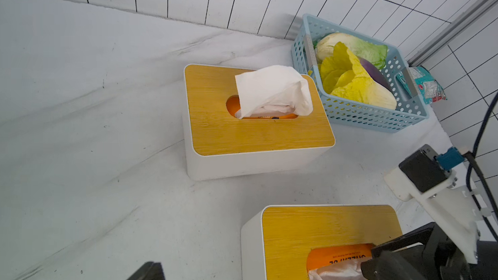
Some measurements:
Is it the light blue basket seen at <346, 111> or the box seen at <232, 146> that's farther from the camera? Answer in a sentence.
Checking the light blue basket seen at <346, 111> against the box seen at <232, 146>, the farther from the camera turns out to be the light blue basket.

